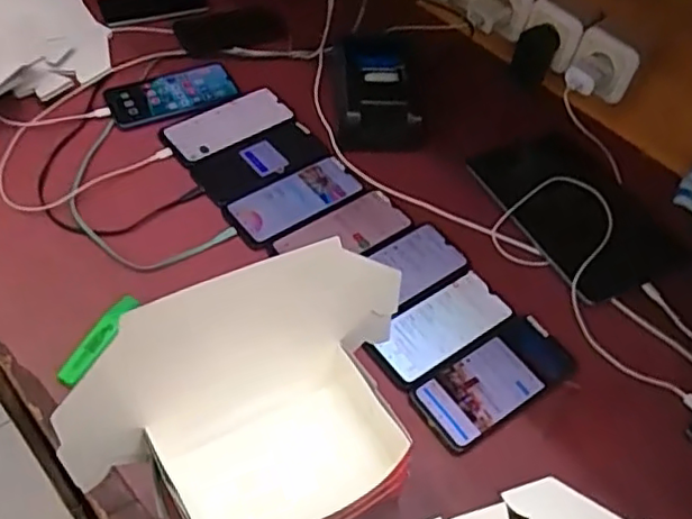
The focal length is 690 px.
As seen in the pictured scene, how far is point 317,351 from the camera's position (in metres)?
0.585

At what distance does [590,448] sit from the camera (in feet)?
2.138

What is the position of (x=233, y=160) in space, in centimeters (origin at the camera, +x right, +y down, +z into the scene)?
(-14.2, -12.5, 86.3)

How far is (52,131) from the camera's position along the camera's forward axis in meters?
0.873

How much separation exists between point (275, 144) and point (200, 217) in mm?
150

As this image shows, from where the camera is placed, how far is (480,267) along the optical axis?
784 millimetres

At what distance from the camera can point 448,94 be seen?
871 millimetres

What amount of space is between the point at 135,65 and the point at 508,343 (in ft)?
2.055

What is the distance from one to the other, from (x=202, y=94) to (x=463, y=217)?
39.2 centimetres

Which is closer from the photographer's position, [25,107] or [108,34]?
[25,107]

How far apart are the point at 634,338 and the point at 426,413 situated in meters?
0.253

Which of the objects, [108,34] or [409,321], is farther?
[108,34]

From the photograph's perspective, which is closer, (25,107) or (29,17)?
(25,107)

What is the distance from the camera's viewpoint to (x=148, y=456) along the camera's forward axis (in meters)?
0.541

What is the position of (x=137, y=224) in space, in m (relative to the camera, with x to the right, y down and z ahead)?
(-0.240, -0.041, 0.790)

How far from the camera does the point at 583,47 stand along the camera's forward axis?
0.864 m

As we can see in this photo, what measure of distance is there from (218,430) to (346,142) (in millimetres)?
443

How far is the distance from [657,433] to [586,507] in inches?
5.14

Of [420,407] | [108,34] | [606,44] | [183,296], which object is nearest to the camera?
[183,296]

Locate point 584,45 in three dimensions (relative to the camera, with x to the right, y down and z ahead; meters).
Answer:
(0.300, -0.269, 0.862)

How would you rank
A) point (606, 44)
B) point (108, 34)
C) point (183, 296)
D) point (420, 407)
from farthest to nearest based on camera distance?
point (108, 34), point (606, 44), point (420, 407), point (183, 296)

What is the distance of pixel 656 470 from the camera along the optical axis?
0.639 m

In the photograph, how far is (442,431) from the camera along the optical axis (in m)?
0.656
